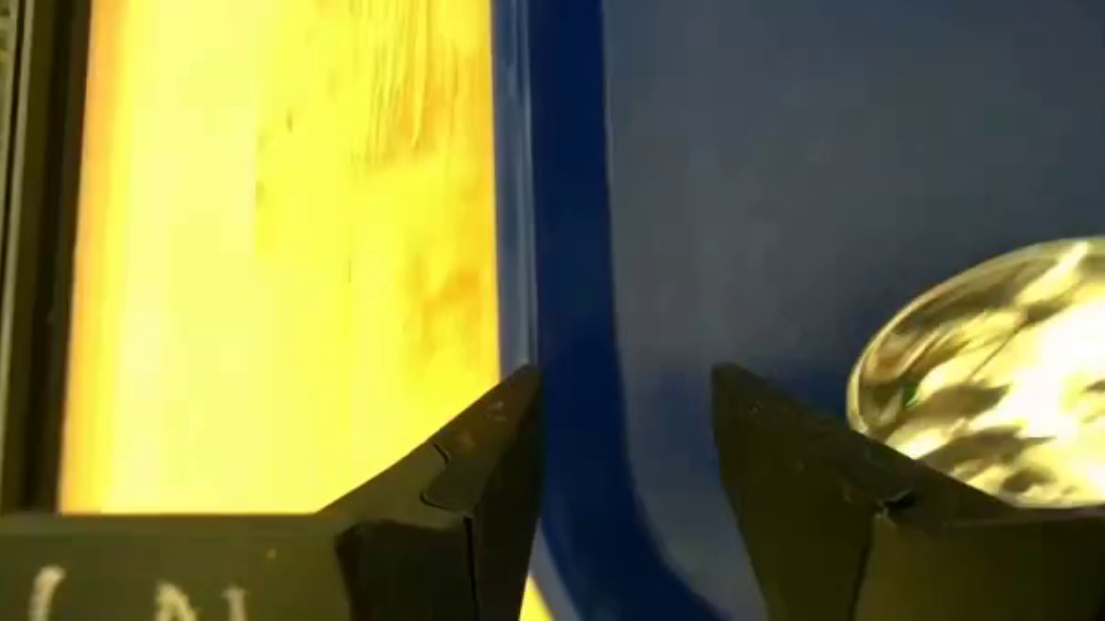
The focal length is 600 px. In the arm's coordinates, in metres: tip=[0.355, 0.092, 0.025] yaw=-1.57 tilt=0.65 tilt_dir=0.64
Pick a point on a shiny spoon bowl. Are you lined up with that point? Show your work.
Shiny spoon bowl: pixel (1013, 357)
Spot straight below the gripper: (673, 398)
Offset right in the picture ≈ 0.063 m
Offset up in the picture ≈ 0.008 m
Picture right, in the arm's axes = (cos(yaw), sin(yaw)) = (cos(-1.57), sin(-1.57)) = (0.001, -1.000)
Picture up, in the arm's axes = (-sin(yaw), cos(yaw)) = (1.000, 0.001)
Move = offset right × picture right + offset up × picture up = 0.063 × (0.001, -1.000) + 0.008 × (1.000, 0.001) = (0.008, -0.063) m
New position = tip + move = (0.355, 0.092) + (0.008, -0.063) = (0.363, 0.029) m
Distance to move = √(0.008² + (-0.063)²) = 0.064 m
Lined up (within 0.02 m)? 0.064 ≥ 0.02, so no
